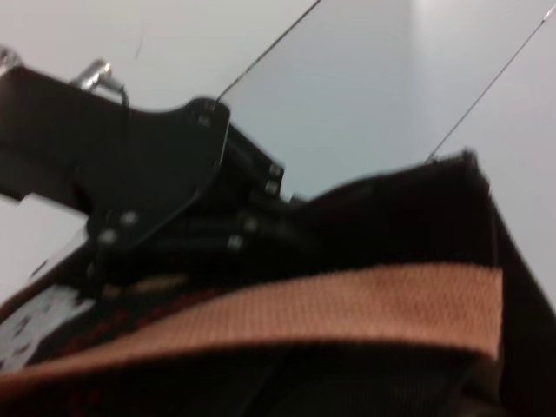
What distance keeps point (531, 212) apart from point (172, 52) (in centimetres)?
53.4

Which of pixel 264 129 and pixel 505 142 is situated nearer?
pixel 505 142

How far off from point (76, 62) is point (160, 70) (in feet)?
0.40

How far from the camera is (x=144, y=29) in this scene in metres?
0.74

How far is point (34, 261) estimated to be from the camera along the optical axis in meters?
0.71

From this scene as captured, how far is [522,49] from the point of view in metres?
0.72

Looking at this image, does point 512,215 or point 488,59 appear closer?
point 512,215

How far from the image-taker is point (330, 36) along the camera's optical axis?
874mm

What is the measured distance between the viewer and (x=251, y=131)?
2.628 feet

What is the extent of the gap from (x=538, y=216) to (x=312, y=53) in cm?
45.6

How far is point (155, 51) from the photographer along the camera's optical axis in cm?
76.5

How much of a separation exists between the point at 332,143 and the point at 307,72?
16.8 centimetres

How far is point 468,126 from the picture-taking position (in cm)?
67.2

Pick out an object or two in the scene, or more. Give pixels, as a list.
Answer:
- strap (347,304)

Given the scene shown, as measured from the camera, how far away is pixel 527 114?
65.4cm

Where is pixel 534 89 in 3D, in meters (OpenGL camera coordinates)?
(0.319, 0.154, -0.676)

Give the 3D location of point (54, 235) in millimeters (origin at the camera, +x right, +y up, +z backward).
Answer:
(-319, -36, -738)
